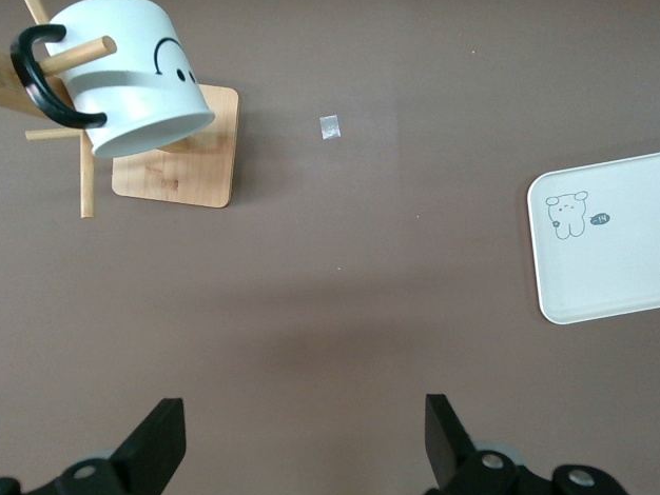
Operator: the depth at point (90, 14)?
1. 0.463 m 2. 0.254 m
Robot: 2. 0.254 m
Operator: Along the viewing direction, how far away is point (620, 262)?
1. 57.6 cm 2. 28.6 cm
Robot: 1. 57.6 cm
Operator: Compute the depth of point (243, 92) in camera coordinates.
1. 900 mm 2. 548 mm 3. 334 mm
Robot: 2. 548 mm
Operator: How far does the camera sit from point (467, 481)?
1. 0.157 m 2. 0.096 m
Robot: 2. 0.096 m
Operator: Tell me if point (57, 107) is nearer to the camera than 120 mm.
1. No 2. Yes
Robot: 1. No
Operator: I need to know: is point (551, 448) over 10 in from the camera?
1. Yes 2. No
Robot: 1. Yes
